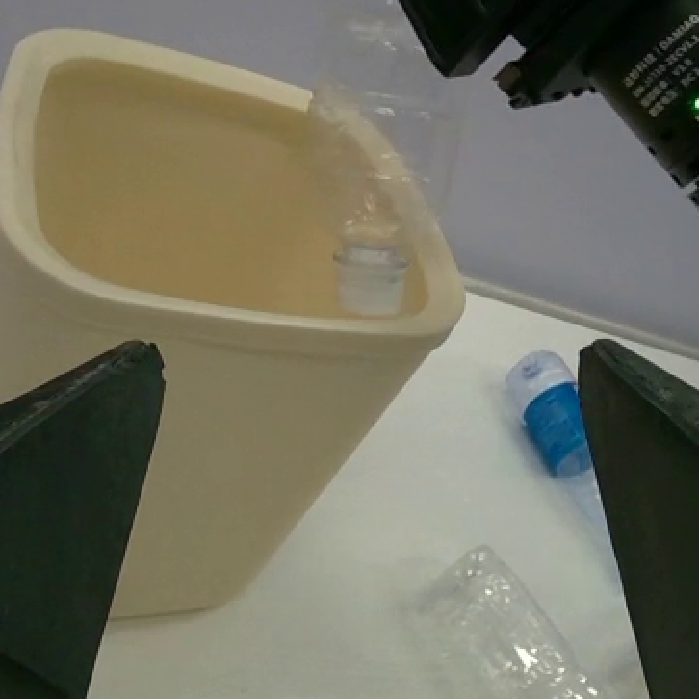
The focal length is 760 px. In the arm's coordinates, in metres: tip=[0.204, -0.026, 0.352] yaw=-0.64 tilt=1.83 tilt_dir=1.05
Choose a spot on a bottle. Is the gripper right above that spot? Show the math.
Bottle: pixel (384, 126)
Going straight down, the gripper lands: below the image
Gap right in the image: about 0.019 m
Gap up in the image: about 0.215 m
Image right, in the arm's axes = (cos(yaw), sin(yaw)) = (cos(-0.64), sin(-0.64)) = (0.802, -0.597)
Image up, in the arm's axes = (-sin(yaw), cos(yaw)) = (0.597, 0.802)
Move = gap right * image right + gap up * image up = 0.019 * (0.802, -0.597) + 0.215 * (0.597, 0.802) = (0.144, 0.161) m
Goal = tip + move = (0.204, -0.026) + (0.144, 0.161) = (0.348, 0.135) m
Length of the move = sqrt(0.144^2 + 0.161^2) = 0.216 m
Lined up (within 0.02 m)? 0.216 >= 0.02, so no
